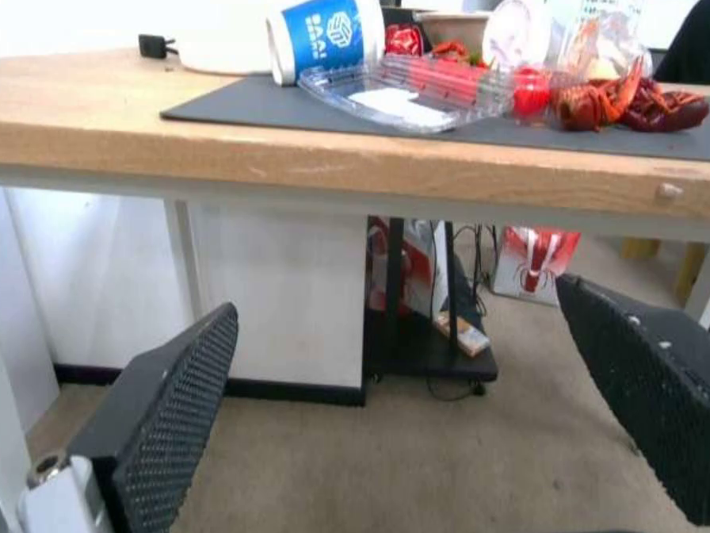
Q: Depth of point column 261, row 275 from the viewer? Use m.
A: 1.003 m
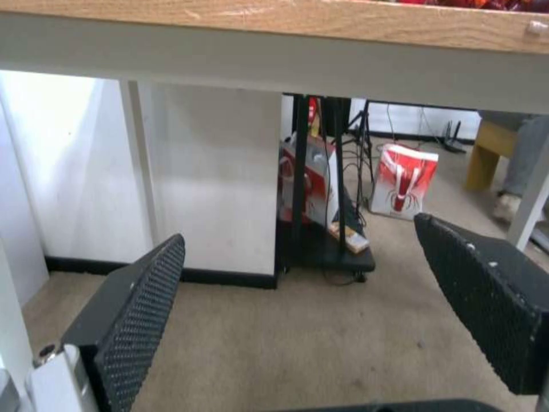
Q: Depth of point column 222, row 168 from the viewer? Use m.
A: 0.936 m
